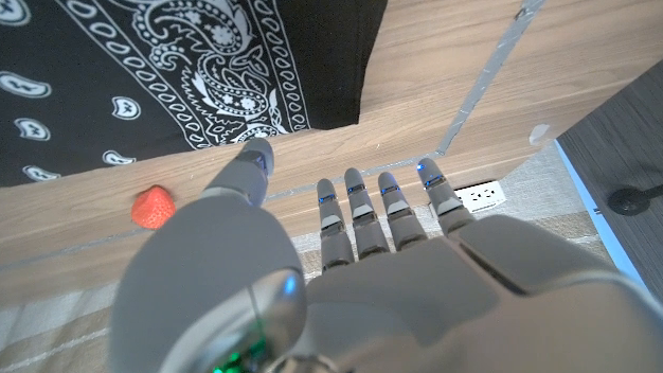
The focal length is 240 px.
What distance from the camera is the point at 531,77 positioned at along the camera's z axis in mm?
252

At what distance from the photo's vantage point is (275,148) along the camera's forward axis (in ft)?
0.841

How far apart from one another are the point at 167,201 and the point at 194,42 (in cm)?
20.5

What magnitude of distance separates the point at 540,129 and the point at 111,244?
69.0 centimetres

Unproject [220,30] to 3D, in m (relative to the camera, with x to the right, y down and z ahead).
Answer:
(-0.066, -0.085, 0.141)

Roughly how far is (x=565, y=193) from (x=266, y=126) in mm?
709

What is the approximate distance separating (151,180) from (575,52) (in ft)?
1.457

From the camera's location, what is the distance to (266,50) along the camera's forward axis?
0.519 ft

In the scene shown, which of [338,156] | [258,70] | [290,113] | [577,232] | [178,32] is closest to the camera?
[178,32]

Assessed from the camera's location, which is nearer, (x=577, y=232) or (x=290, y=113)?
(x=290, y=113)

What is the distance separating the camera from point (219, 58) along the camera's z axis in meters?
0.156

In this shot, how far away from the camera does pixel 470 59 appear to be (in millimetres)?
210

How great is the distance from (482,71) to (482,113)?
0.079 meters

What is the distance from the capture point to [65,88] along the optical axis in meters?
0.149

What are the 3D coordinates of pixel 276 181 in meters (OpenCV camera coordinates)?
(-0.074, -0.005, 0.320)

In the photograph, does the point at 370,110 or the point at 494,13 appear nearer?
the point at 494,13

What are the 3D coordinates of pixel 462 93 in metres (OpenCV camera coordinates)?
(0.135, -0.088, 0.249)

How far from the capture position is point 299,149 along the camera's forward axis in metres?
0.269

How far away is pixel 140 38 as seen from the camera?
0.136 m

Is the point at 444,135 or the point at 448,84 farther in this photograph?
the point at 444,135

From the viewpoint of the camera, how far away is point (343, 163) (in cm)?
32.2

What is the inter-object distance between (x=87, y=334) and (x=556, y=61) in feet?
3.399

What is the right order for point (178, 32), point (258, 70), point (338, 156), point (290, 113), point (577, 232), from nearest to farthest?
point (178, 32) → point (258, 70) → point (290, 113) → point (338, 156) → point (577, 232)
